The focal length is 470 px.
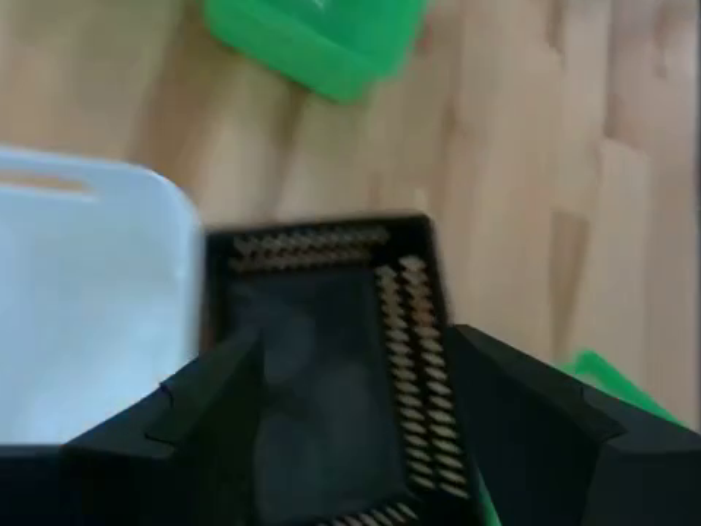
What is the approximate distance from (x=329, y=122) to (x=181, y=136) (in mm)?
89

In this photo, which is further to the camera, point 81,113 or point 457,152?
point 457,152

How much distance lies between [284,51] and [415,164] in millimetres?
107

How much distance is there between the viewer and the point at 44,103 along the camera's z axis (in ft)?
0.77

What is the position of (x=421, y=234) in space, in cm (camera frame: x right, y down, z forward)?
(3.5, -1.4, 24.0)

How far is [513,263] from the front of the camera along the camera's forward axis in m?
0.32

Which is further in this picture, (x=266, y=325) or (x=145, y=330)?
(x=266, y=325)

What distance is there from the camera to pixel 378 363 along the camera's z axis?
0.27 metres

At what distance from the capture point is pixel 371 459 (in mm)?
262

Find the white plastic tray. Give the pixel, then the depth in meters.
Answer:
(10, 294), 0.214 meters

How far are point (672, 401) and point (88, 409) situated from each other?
37.7cm

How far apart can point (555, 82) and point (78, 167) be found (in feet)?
1.12

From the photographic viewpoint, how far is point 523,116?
0.35 meters

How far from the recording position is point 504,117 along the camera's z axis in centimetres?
34.2

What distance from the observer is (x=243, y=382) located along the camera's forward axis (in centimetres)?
8.1

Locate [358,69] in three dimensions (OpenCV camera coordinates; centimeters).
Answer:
(0.4, -9.9, 24.3)

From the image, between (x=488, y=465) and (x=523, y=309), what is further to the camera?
(x=523, y=309)

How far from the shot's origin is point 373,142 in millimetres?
301
